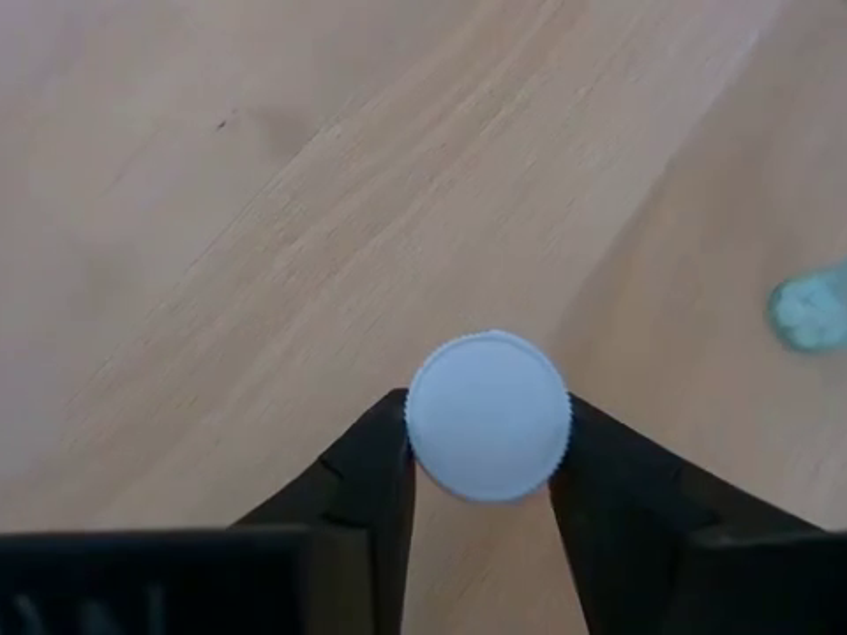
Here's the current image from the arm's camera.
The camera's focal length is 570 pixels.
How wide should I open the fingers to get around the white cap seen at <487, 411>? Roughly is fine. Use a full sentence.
To fit around the white cap seen at <487, 411>, the fingers should spread 3 cm.
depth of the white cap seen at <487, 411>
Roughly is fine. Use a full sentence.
The camera sees the white cap seen at <487, 411> at a depth of 9 cm.
